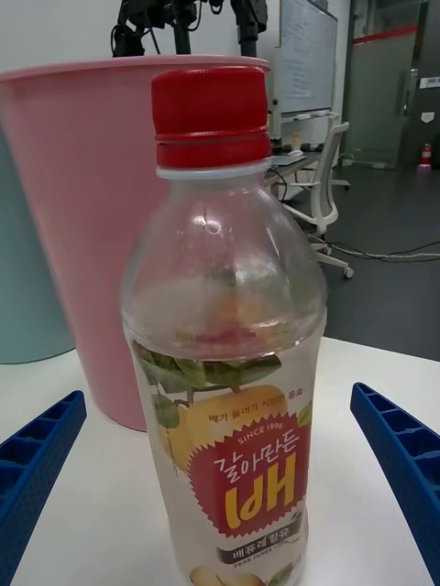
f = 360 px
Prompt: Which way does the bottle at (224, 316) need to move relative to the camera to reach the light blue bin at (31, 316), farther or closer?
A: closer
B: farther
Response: B: farther

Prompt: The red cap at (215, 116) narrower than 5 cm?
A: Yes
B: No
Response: A: Yes

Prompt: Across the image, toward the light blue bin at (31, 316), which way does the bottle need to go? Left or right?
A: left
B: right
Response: A: left

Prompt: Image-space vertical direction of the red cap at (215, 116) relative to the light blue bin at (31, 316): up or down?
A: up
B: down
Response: A: up

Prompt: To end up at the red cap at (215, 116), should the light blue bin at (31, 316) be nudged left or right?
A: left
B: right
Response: B: right

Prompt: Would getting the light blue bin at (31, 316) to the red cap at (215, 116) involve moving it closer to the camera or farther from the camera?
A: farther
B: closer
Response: B: closer

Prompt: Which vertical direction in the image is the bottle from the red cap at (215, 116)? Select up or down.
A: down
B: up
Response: A: down

